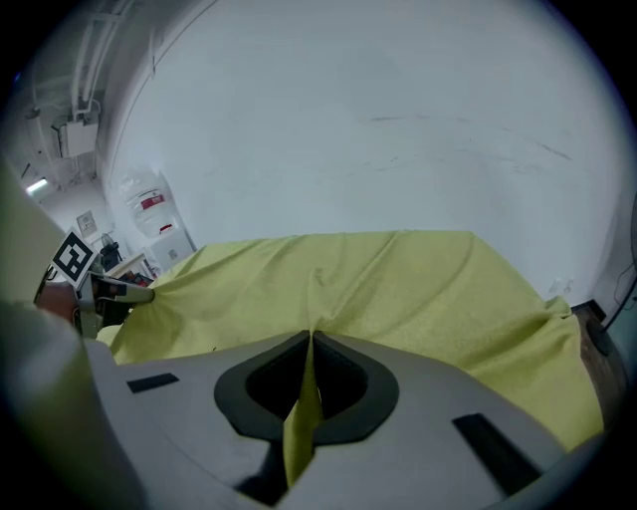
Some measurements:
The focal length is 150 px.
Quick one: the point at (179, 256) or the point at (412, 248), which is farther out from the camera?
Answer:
point at (179, 256)
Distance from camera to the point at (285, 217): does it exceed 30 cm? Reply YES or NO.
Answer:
YES
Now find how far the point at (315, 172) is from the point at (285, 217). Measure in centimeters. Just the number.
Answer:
21.4
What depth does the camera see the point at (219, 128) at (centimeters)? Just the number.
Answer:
46.7
